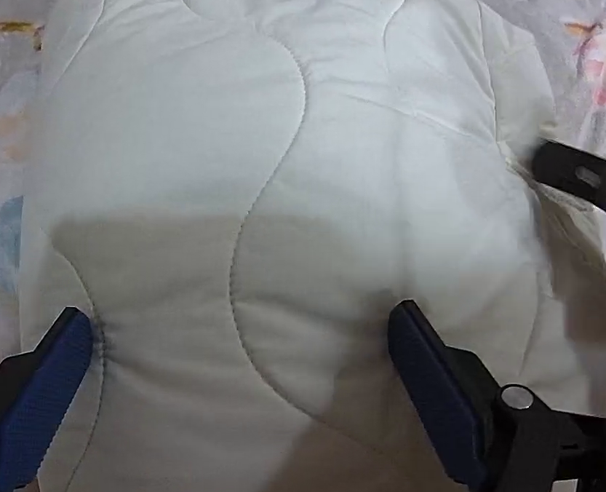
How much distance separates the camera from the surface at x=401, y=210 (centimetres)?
14 cm
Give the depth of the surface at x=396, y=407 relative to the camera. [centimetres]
13 cm
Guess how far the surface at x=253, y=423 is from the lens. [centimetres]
12 cm
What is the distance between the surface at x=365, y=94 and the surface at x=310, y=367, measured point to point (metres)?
0.09 m
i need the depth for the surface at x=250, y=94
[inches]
6 in
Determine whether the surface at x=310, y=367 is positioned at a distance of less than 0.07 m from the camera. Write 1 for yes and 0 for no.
0
